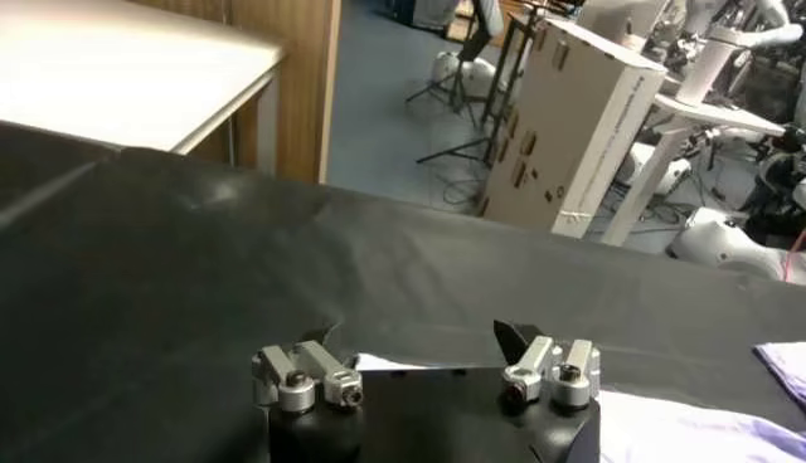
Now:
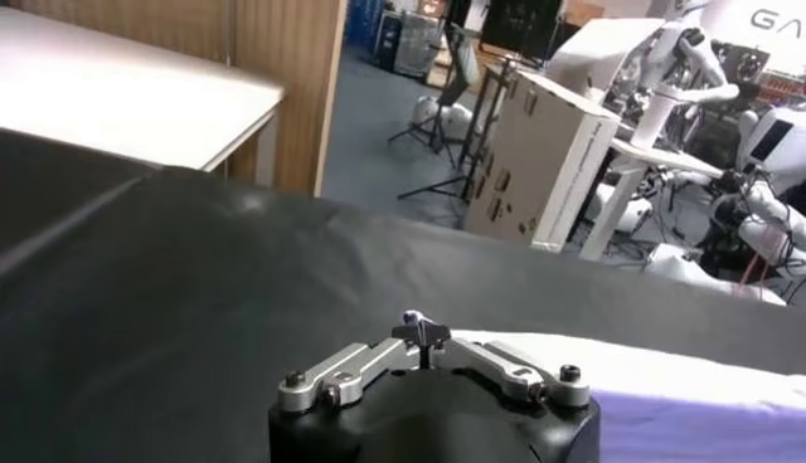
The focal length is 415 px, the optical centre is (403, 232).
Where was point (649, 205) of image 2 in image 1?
[687, 165]
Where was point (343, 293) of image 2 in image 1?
[326, 310]
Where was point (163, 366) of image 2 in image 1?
[74, 433]
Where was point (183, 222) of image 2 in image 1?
[136, 219]
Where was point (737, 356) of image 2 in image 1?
out of view
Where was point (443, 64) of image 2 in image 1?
[465, 15]
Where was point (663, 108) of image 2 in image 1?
[718, 56]
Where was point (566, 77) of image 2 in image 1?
[601, 24]
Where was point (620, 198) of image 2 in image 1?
[660, 160]
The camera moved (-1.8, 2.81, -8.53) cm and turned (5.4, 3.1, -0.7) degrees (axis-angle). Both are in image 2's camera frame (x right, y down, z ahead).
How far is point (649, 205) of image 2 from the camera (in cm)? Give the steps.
In image 1: (687, 165)
Lens distortion: small
With the camera's turn undone = (687, 165) rotated by (-5.4, -3.1, 0.7) degrees = (653, 209)
Shift in x = 653 - 649 = 4 px, too small to triangulate
Depth by eye ~ 282.2 cm
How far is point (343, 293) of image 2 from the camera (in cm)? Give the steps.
In image 1: (326, 310)
Lens distortion: small
With the camera's turn undone = (326, 310) rotated by (-5.4, -3.1, 0.7) degrees = (299, 351)
Shift in y = 351 - 293 = 58 px
Pixels from centre = 351 - 232 = 119 px
Depth = (focal length * move down - pixels from centre * move ahead) / shift = (415 * 2.81 - 119 * (-8.53)) / 58 = (1166.15 - (-1015.07)) / 58 = 2181.22 / 58 = 37.6 cm
